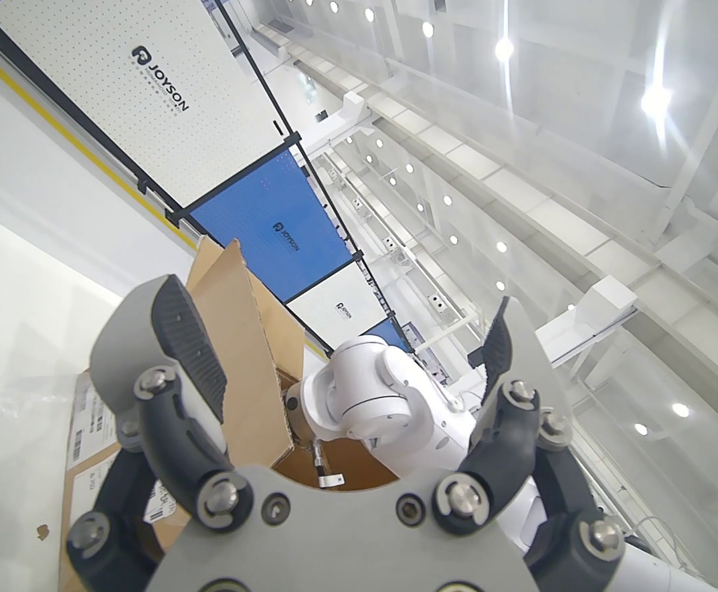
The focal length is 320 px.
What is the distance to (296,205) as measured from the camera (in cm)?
275.8

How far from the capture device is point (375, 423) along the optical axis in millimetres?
339

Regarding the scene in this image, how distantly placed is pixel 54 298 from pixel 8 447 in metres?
0.207

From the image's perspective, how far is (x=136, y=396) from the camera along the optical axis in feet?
0.237

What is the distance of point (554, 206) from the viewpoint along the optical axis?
5.103m

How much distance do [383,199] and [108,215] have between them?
264.36 inches

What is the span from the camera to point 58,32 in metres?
1.408

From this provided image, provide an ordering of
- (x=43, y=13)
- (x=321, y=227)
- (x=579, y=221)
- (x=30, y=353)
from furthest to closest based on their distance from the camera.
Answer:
1. (x=579, y=221)
2. (x=321, y=227)
3. (x=43, y=13)
4. (x=30, y=353)

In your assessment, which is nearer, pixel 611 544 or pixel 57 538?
pixel 611 544

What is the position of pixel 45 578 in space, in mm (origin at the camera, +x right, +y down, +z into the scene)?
(-267, 243, 238)

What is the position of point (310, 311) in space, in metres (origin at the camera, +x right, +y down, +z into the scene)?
(-0.562, 0.182, 3.779)

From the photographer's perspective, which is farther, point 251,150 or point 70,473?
point 251,150

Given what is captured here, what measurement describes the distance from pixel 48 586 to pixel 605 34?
518.4 cm

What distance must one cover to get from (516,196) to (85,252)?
5.694 meters

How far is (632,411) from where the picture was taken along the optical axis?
5.271 metres

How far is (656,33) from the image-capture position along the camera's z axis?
9.147 feet

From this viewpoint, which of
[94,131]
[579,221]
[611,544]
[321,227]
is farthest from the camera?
[579,221]

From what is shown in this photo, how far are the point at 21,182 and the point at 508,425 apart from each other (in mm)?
1912

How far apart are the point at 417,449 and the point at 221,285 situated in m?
0.282

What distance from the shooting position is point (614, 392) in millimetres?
5497

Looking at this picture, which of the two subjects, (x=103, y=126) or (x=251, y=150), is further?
(x=251, y=150)

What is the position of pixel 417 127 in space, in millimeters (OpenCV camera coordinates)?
(1197, -3422, 6379)

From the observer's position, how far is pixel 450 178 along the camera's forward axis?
630.3cm
